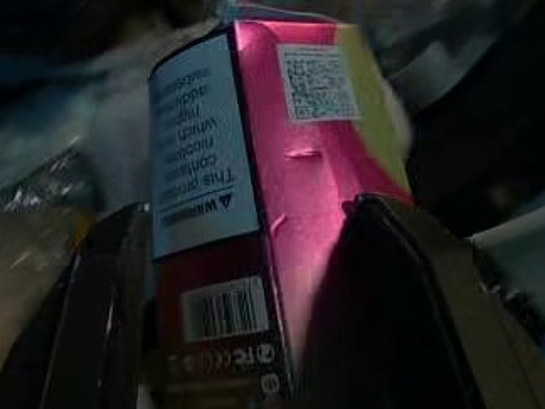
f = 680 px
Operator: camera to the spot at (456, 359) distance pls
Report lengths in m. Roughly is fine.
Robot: 0.08
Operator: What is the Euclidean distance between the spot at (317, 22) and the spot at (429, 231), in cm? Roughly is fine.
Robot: 6
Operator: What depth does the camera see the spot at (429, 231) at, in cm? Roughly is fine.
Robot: 10
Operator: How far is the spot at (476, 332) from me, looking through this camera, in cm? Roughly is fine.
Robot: 8
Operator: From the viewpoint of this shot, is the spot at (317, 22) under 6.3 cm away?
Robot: No
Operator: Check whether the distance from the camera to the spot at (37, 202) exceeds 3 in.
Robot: Yes
